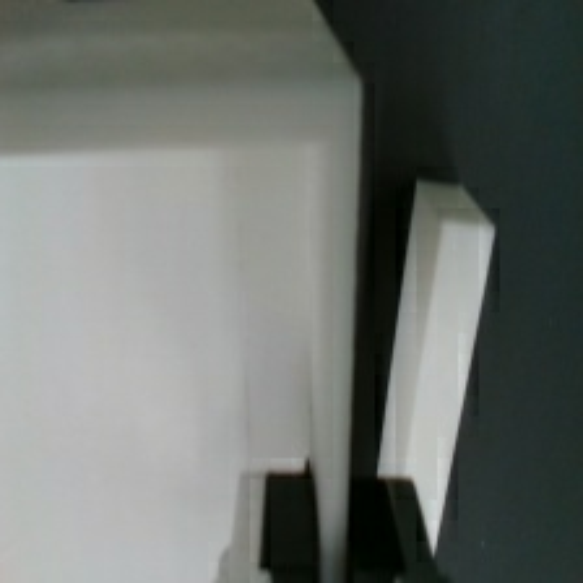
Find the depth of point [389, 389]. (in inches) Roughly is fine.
approximately 8 inches
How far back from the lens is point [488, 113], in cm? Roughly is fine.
approximately 18 centimeters
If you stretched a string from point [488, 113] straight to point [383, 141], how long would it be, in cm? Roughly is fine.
approximately 4 centimeters
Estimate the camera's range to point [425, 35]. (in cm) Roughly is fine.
approximately 17 centimeters
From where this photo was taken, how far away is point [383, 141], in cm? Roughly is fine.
approximately 18 centimeters
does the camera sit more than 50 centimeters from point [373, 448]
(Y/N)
N
